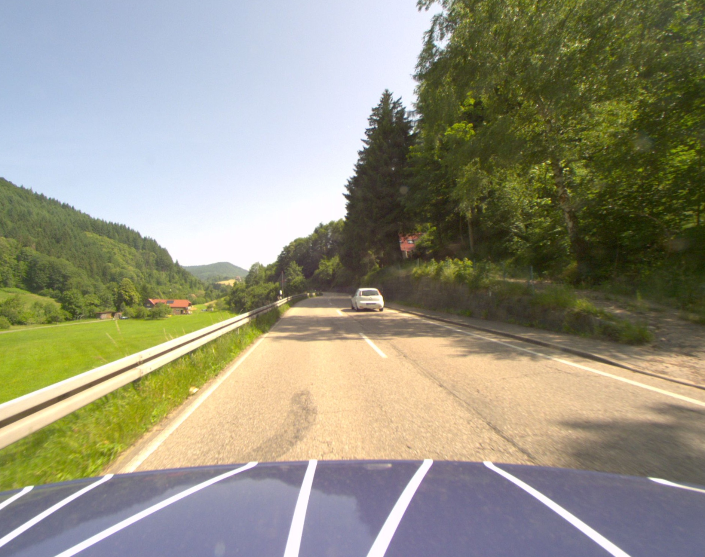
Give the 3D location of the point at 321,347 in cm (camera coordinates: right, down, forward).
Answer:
(-93, 194, 939)

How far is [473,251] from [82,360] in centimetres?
5465

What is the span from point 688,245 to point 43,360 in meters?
67.2

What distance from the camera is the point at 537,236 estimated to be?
22.8 m

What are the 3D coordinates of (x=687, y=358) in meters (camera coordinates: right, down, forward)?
(6.22, 1.54, 7.16)

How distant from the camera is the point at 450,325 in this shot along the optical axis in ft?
45.4

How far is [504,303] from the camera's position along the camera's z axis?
1345cm

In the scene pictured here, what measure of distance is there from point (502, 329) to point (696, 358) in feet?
16.1

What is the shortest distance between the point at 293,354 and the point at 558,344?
6.48m

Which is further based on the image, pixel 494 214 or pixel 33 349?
pixel 33 349

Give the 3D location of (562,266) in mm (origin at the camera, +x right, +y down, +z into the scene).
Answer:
(10595, -567, 18969)

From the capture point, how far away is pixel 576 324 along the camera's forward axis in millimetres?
9878

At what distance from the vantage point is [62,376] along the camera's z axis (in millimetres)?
36598

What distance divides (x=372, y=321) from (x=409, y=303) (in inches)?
403

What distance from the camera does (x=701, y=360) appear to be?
6.95 metres

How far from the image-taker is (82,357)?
158 ft

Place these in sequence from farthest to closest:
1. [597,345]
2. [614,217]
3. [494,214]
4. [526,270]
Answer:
[494,214], [526,270], [614,217], [597,345]

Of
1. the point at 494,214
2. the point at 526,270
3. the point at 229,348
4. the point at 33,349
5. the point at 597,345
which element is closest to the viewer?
the point at 229,348

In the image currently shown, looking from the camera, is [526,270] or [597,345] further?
[526,270]

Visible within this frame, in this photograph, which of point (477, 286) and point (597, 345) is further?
point (477, 286)

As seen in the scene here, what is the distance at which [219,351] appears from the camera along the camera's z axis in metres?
7.20

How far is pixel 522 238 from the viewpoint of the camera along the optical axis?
25.3 meters

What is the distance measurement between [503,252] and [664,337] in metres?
17.0
